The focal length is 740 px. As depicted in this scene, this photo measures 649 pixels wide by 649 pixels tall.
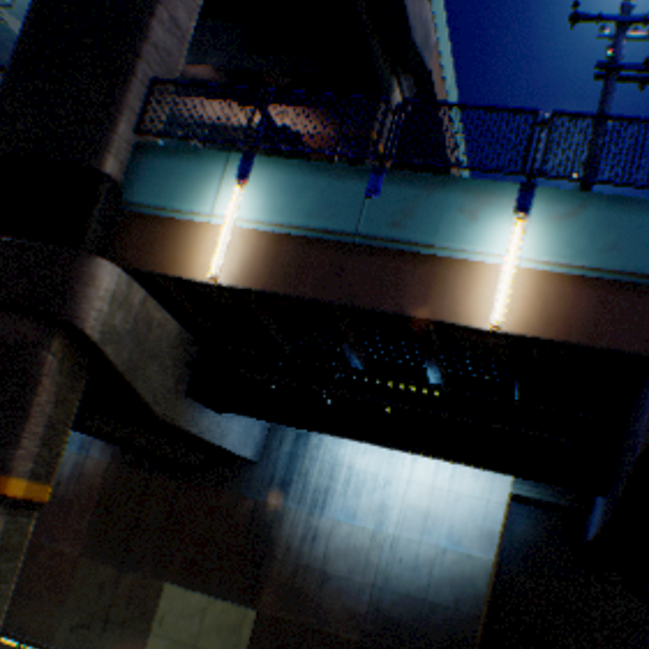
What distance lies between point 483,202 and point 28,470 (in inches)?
361

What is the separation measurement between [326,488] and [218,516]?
3387mm

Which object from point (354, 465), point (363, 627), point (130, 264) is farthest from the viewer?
point (354, 465)

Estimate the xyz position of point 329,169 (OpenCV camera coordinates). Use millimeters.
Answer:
(90, -2637, 13611)

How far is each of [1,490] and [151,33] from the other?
9005 mm

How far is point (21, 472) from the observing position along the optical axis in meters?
12.9

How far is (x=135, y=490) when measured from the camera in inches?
874

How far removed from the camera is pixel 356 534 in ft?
65.5

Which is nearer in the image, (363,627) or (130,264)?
(130,264)

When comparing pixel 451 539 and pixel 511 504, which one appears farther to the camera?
pixel 511 504

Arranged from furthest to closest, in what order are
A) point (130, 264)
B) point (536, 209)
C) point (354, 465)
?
point (354, 465), point (130, 264), point (536, 209)

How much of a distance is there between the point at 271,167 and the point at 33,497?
24.3ft

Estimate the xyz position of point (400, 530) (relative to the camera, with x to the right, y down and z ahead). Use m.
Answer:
(2.10, 5.73, 19.69)

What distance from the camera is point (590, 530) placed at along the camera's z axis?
690 inches

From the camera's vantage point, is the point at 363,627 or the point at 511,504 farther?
the point at 511,504

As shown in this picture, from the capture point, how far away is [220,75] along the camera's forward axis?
34.0 meters

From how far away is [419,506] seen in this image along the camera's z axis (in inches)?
779

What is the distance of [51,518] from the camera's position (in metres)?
22.7

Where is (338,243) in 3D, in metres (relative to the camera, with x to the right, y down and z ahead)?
(0.25, -1.31, 13.11)

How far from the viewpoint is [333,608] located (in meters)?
19.4

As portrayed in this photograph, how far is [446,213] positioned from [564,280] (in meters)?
2.27

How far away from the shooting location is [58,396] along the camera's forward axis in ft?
44.4

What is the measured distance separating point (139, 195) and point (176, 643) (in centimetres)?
1291
